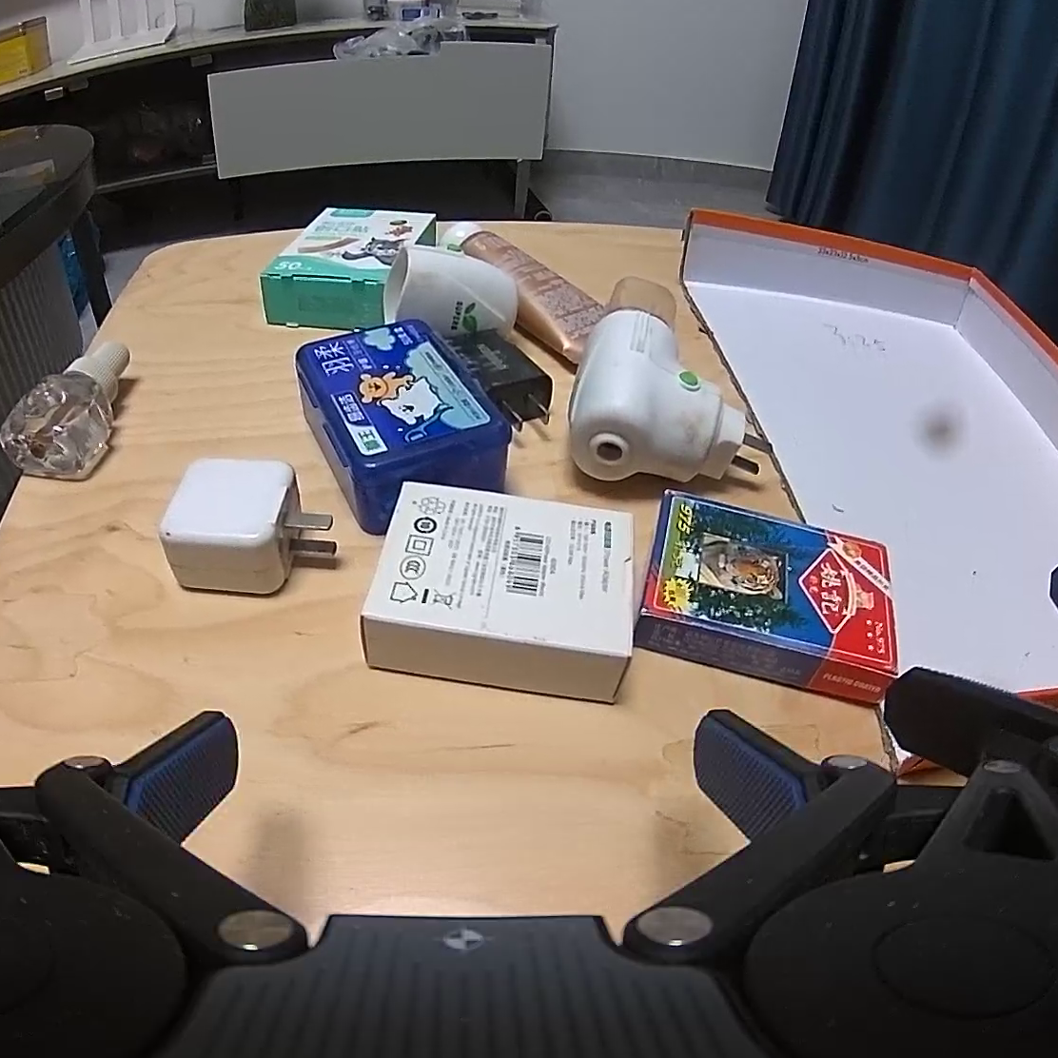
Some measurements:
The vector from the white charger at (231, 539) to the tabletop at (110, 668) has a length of 61 millimeters.
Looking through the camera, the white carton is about 200 millimeters away.
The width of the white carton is 75 millimeters.
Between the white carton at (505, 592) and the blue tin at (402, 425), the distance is 77 millimeters.
